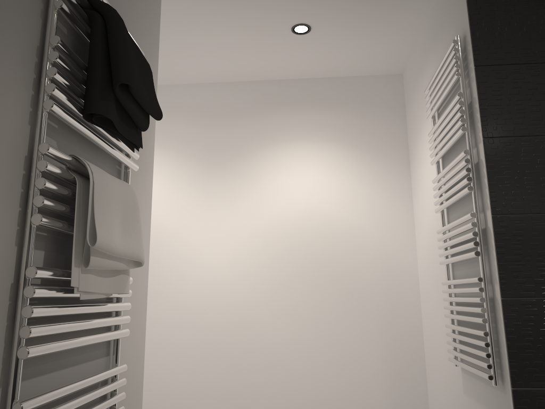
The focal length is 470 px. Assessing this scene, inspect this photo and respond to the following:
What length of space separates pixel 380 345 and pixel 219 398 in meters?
0.97

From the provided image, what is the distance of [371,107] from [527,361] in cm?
184

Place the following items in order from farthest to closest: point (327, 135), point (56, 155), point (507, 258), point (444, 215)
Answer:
point (327, 135) > point (444, 215) > point (507, 258) > point (56, 155)

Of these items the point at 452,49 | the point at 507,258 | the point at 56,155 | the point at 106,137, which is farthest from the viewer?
the point at 452,49

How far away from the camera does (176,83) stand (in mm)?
3143

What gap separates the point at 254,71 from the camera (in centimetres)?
298

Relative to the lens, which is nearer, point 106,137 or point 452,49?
point 106,137

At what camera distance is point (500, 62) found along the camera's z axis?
175 cm

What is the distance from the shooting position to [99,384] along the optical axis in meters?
1.19

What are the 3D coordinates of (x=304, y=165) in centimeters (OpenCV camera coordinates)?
(20, -14, 295)

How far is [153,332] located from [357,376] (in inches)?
47.8

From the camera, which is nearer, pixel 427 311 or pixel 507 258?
pixel 507 258

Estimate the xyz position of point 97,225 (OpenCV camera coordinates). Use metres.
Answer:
(-0.36, 0.07, 0.98)

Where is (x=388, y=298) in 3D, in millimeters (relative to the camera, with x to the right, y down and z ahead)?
(675, 635, 2738)

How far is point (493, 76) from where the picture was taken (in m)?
1.74

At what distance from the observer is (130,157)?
1.37 metres

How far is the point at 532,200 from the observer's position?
1.63 meters

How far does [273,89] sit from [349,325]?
1.55 metres

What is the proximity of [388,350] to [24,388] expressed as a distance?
7.16ft

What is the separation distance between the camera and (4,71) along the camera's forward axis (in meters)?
0.85

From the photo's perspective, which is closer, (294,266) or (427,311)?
(427,311)

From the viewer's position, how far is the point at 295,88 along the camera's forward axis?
121 inches

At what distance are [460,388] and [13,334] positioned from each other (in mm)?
1841
